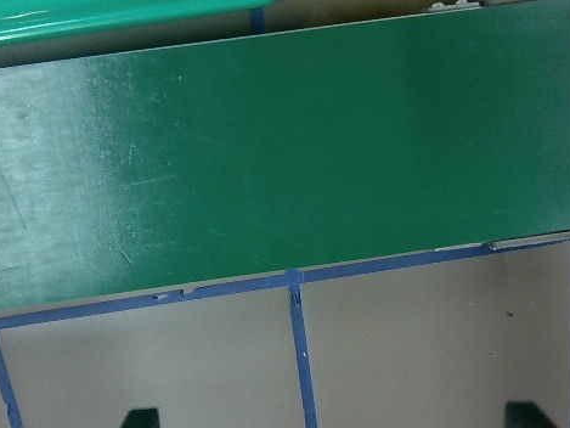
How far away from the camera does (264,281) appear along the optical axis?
1.464 feet

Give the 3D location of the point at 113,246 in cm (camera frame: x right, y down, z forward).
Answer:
(-11.0, 2.1, 36.4)

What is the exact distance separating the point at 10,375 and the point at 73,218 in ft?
0.601

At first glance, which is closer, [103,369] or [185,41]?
[185,41]

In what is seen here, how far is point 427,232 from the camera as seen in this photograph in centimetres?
37.1

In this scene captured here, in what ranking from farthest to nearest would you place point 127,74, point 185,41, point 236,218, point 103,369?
1. point 103,369
2. point 185,41
3. point 236,218
4. point 127,74

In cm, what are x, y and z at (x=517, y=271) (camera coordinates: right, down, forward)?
(18.8, 4.7, 45.7)

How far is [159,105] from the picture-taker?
0.344 m

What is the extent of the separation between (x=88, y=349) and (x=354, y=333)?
8.47 inches

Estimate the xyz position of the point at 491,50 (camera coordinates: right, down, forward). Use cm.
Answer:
(12.6, -10.0, 34.5)

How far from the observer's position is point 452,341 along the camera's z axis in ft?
1.541

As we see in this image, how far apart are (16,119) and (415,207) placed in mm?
254

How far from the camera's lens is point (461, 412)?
48.9cm

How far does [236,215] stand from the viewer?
0.363 metres

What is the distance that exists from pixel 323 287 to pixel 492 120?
0.594 feet

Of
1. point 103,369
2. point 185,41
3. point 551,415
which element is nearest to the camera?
point 185,41

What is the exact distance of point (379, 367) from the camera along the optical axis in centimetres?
47.3

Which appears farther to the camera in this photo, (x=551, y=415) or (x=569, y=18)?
(x=551, y=415)

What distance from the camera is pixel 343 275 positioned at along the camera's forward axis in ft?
1.474

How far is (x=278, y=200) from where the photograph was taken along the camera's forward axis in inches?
14.23

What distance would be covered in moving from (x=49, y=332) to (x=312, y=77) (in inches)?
11.42

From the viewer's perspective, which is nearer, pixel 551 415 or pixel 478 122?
pixel 478 122

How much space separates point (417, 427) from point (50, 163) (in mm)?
366
